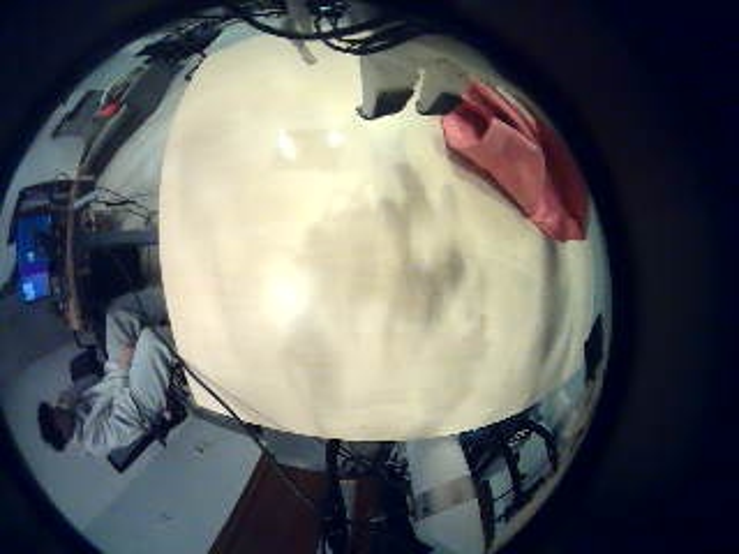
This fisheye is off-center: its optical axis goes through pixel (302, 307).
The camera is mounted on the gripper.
Judging by eye, the spot at pixel (172, 257) is 7.6 inches from the camera.
Between the spot at pixel (296, 335) and the spot at pixel (345, 192), the one more in the foreground is the spot at pixel (345, 192).
The distance from the camera to the spot at pixel (176, 225) comes out to 7.1 inches.
A straight line from the spot at pixel (303, 160) to the spot at pixel (296, 303) would be 5.5 inches long.
Of the spot at pixel (336, 398) and the spot at pixel (303, 160), the one farther from the camera is the spot at pixel (336, 398).
The image puts the spot at pixel (296, 303) at a depth of 6.6 inches.
Taking depth into account, the spot at pixel (296, 335) and the spot at pixel (172, 257) are 7.8 inches apart.
